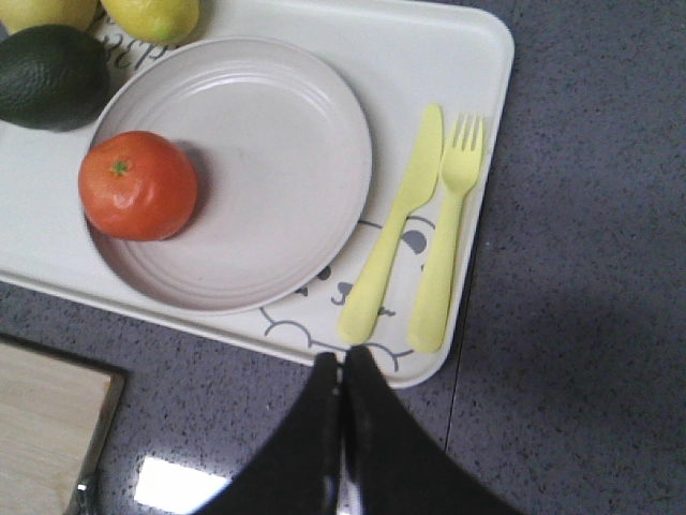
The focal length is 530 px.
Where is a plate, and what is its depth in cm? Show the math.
Pixel: (268, 122)
Endpoints: (227, 312), (234, 38)
Size in pixels = sqrt((234 - 227)^2 + (312 - 38)^2) = 274 px
True size ≈ 20.0 cm
Distance = focal length * true size / size in pixels = 530 * 20.0 / 274 = 38.7 cm
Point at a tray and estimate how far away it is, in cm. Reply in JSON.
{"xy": [405, 56], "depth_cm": 38.3}
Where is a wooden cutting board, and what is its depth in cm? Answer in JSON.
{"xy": [58, 401], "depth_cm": 33.3}
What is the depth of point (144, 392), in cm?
34.4
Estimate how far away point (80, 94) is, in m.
0.366
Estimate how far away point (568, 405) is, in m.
0.309
